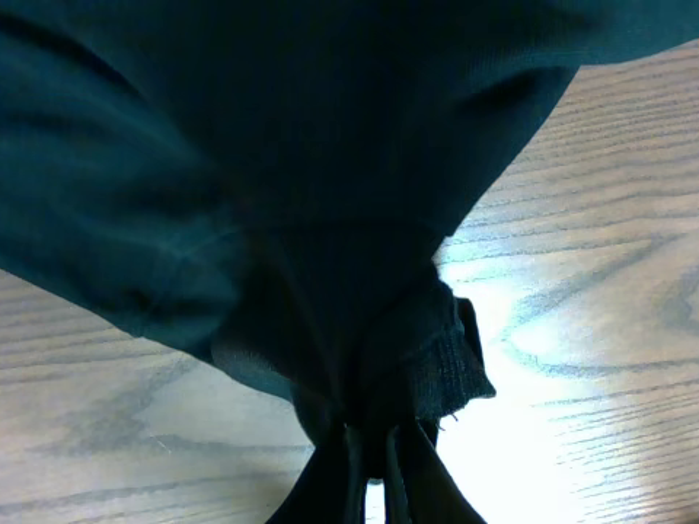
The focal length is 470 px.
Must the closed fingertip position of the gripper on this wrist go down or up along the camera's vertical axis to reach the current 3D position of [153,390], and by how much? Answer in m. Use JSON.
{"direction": "down", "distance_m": 0.031}

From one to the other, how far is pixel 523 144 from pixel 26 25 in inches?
8.24

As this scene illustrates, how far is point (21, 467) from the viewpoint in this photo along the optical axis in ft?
0.833

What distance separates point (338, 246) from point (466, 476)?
0.523ft

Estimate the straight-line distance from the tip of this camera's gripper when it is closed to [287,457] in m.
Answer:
0.184

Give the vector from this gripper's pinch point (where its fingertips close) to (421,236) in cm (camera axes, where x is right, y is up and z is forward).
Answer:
(3.0, 4.6, 12.5)

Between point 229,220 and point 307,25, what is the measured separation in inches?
3.49

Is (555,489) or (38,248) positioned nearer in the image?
(38,248)

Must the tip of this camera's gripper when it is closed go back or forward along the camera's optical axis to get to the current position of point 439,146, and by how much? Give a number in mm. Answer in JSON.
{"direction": "forward", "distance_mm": 112}

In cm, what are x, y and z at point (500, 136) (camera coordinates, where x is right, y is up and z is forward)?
(6.7, 5.6, 20.6)

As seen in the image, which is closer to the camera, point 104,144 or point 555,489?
point 104,144

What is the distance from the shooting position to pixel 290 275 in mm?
215

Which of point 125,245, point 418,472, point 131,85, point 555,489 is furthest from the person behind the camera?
point 555,489

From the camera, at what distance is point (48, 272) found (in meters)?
0.217

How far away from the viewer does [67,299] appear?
0.221 meters

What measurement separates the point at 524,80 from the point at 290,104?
10.2 cm

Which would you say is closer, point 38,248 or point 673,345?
point 38,248

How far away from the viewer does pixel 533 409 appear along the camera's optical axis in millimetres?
256

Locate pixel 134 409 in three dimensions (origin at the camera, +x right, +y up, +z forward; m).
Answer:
(-0.109, -0.075, 0.246)

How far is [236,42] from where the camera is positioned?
196 mm

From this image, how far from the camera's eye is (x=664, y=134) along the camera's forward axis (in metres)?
0.213

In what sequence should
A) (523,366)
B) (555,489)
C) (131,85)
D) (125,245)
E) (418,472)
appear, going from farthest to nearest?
(555,489)
(523,366)
(125,245)
(131,85)
(418,472)

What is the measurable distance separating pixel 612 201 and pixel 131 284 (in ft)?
0.760

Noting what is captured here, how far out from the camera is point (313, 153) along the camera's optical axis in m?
0.210

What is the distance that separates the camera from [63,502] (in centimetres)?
26.2

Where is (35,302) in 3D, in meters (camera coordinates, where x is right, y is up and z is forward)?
(-0.145, -0.019, 0.226)

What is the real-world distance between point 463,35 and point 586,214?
10.3cm
